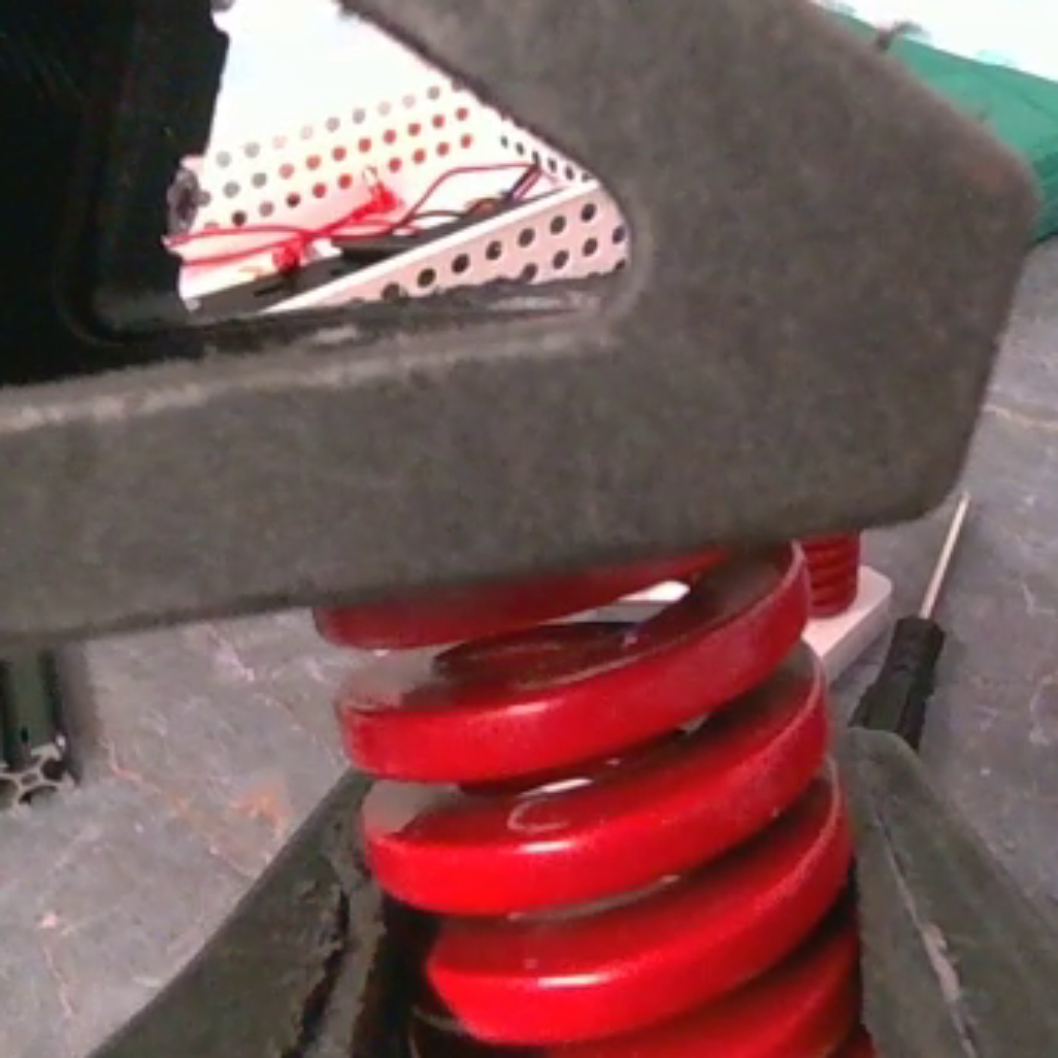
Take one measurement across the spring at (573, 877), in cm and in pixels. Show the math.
Actual span ≈ 2.9 cm
Edge pixels: (398, 903), (848, 837)
Span in the image = √((848 − 398)² + (903 − 837)²) = 455 px
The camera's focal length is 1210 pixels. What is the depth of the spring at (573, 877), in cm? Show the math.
Distance from the camera = focal length × actual span ÷ span in the image = 1210 × 2.9 ÷ 455 = 7.7 cm
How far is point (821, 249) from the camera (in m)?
0.056
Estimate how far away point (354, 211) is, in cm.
61.7
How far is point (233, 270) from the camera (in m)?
0.571
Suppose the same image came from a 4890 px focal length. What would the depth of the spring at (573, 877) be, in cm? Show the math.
Distance from the camera = focal length × actual span ÷ span in the image = 4890 × 2.9 ÷ 455 = 31.2 cm
